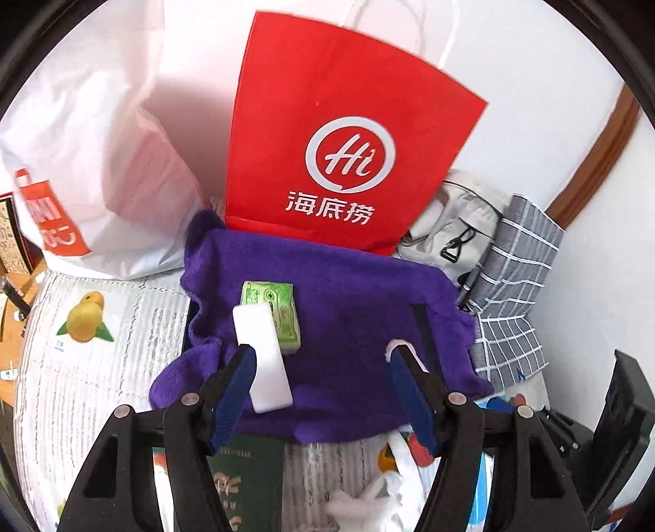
Operator: Depth estimate for the point at (276,275), please. Report lengths in meters. Number only.
Robot: 0.293
Operator: depth of the point at (446,149)
Report lengths in meters. Number only.
Robot: 0.208
Operator: Checking: how far is the point at (446,149) from the point at (364,435) (meters)? Number only.
Robot: 0.293
Operator: I'd like the distance from the camera to the point at (378,368). Report lengths in meters. Number only.
Robot: 0.273
Operator: What's the range from the camera to the point at (364,435) (meters)? Number only.
Robot: 0.206
Operator: Give me the depth of the point at (378,470). Report lengths in meters. Number only.
Robot: 0.207
